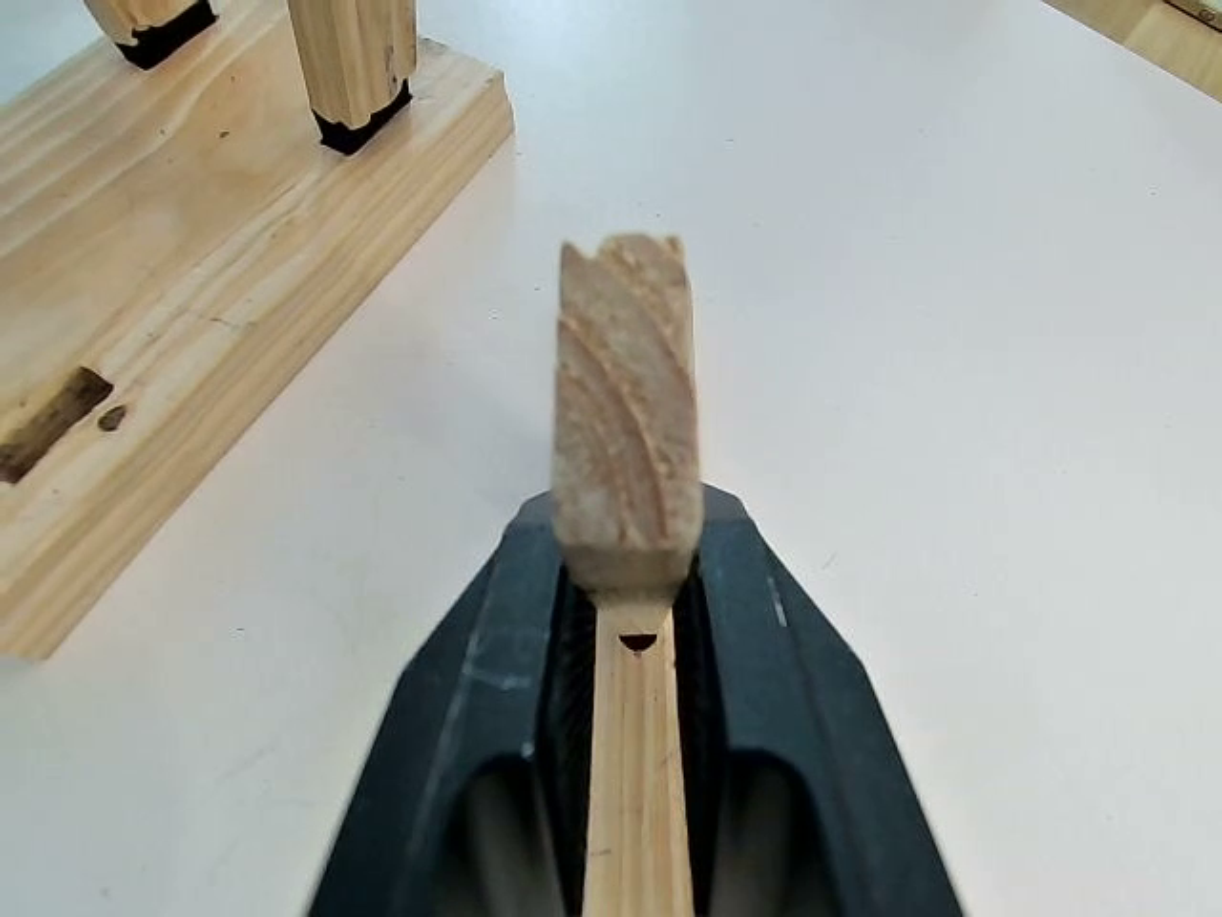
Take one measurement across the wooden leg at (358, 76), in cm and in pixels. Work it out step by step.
Physical span ≈ 2.8 cm
Edges: (306, 76), (407, 76)
Apparent span = 407 - 306 = 101 px
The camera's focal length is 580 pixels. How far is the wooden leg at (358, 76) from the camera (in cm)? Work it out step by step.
Depth = focal length * physical span / apparent span = 580 * 2.8 / 101 = 16.1 cm
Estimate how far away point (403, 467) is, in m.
0.16
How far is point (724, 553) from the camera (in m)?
0.07
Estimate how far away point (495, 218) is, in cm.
20.0
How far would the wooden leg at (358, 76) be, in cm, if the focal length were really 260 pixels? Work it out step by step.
Depth = focal length * physical span / apparent span = 260 * 2.8 / 101 = 7.2 cm
